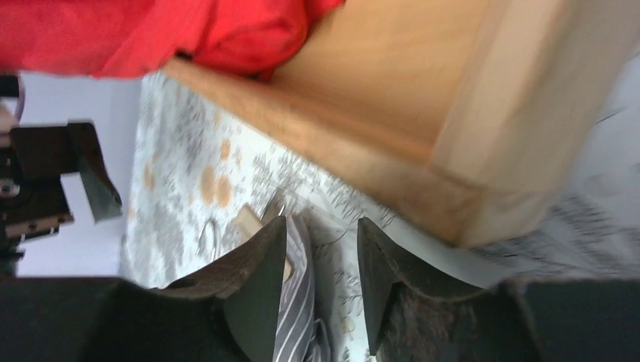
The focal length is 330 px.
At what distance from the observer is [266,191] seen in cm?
24.2

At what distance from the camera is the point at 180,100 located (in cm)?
40.7

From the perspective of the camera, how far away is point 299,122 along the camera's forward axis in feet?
0.379

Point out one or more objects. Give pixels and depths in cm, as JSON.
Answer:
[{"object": "clip", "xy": [252, 222], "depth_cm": 25.8}, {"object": "striped cloth", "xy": [298, 302], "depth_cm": 18.3}]

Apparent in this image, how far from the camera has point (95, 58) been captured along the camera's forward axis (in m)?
0.290

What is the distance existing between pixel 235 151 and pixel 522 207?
9.33 inches

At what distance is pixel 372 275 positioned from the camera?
98 millimetres

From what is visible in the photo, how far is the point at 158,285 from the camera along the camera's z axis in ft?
1.579

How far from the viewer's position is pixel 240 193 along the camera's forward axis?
27.4 cm

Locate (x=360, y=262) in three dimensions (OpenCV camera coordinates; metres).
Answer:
(0.015, 0.030, 0.128)

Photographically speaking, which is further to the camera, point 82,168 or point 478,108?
point 82,168

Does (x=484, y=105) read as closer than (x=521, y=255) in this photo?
Yes

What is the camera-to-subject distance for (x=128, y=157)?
661mm

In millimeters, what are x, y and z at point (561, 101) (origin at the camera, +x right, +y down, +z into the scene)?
(54, -19, 73)

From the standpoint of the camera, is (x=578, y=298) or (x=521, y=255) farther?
(x=521, y=255)

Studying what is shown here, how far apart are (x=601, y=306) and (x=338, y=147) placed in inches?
2.90

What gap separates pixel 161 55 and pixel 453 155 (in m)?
0.262

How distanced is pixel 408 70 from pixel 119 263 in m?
0.826
